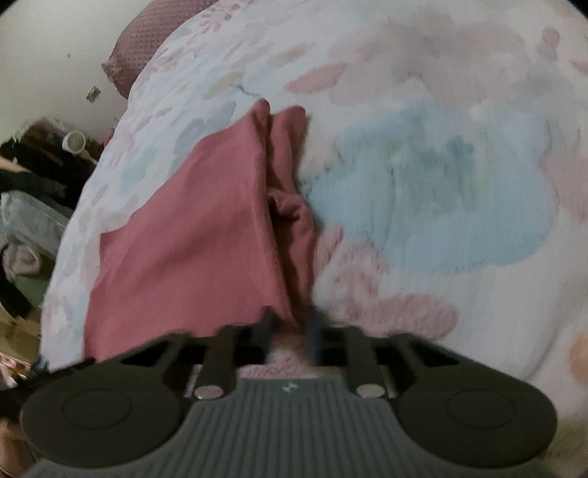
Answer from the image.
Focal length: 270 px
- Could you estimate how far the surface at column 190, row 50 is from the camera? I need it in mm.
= 1079
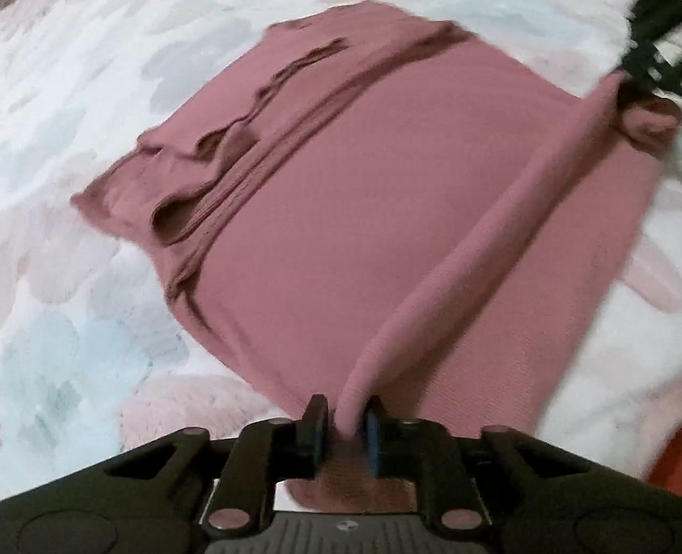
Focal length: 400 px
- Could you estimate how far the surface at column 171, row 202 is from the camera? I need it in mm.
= 246
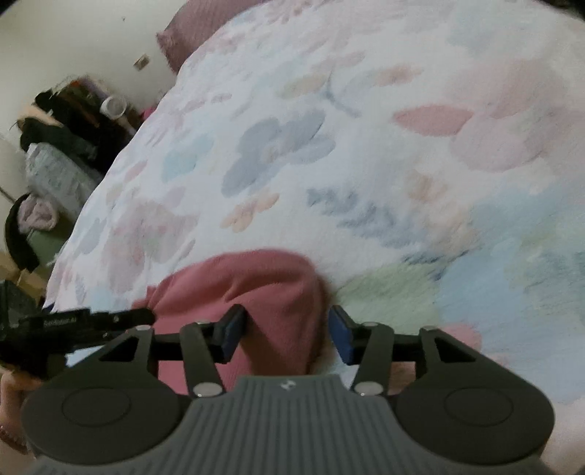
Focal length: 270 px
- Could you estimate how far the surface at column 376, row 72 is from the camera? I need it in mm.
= 338
